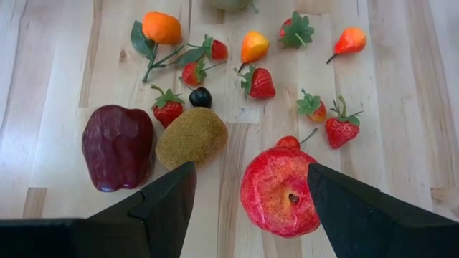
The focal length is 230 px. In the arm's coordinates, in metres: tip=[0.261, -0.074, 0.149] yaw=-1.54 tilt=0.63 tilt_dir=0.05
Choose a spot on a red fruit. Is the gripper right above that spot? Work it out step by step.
Red fruit: at (278, 190)
Going straight down, the gripper lands at: (245, 183)
Error right in the image ≈ 0.026 m
Error up in the image ≈ -0.006 m
Image right, in the arm's axes = (cos(yaw), sin(yaw)) = (cos(-1.54), sin(-1.54)) = (0.031, -1.000)
Image up, in the arm's axes = (-sin(yaw), cos(yaw)) = (1.000, 0.031)
Move = error right · image right + error up · image up = 0.026 · (0.031, -1.000) + (-0.006) · (1.000, 0.031) = (-0.005, -0.026) m
New position = tip + move = (0.261, -0.074) + (-0.005, -0.026) = (0.256, -0.100) m
Distance to move = √((-0.005)² + (-0.026)²) = 0.026 m
Lined up (within 0.02 m)? 0.026 ≥ 0.02, so no
